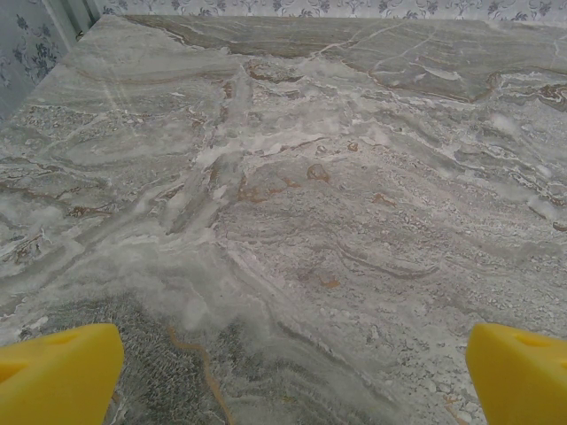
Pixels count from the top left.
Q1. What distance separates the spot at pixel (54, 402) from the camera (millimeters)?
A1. 70 millimeters

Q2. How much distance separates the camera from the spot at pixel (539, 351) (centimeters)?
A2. 7.3 centimeters

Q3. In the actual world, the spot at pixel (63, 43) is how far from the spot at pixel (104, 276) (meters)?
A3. 0.333 meters

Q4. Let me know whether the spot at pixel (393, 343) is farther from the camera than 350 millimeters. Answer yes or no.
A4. No

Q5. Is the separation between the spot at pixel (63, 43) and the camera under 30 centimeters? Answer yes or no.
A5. No

